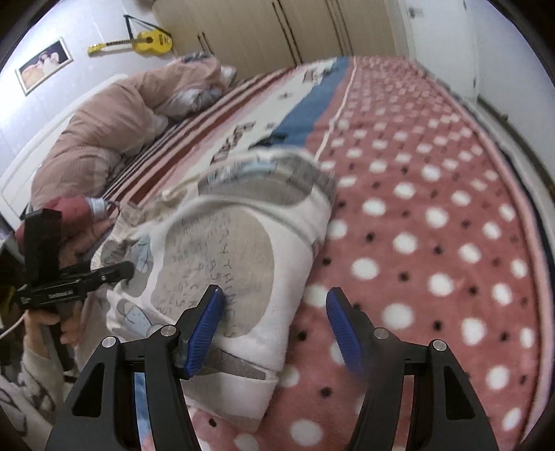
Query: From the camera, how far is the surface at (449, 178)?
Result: In this image, the depth of the surface at (449, 178) is roughly 15.2 cm.
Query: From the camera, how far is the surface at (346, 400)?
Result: In this image, the depth of the surface at (346, 400) is roughly 9.1 cm.
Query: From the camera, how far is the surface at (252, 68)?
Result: In this image, the depth of the surface at (252, 68) is roughly 154.1 cm.
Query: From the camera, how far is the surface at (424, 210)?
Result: In this image, the depth of the surface at (424, 210) is roughly 14.6 cm.
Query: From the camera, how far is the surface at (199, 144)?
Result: In this image, the depth of the surface at (199, 144) is roughly 45.4 cm.
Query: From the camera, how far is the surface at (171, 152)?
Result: In this image, the depth of the surface at (171, 152) is roughly 51.8 cm.
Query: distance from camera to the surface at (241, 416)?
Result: Judging by eye, the surface at (241, 416) is 8.3 cm from the camera.
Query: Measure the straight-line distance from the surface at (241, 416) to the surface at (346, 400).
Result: The surface at (241, 416) and the surface at (346, 400) are 6.0 cm apart.
